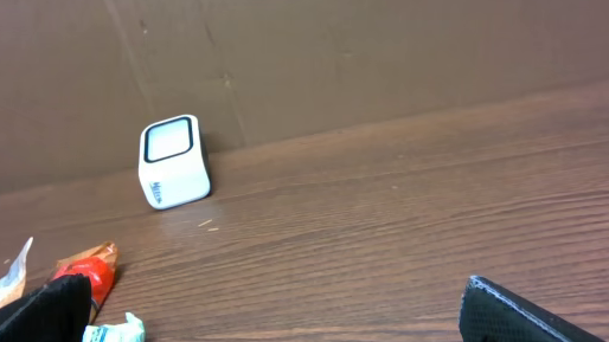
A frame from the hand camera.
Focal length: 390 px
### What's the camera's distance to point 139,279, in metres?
0.404 m

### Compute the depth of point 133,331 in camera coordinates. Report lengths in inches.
11.6 in

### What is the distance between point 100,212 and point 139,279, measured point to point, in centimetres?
21.0 cm

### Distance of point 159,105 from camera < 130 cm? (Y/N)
Y

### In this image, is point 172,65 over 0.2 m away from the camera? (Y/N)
Y

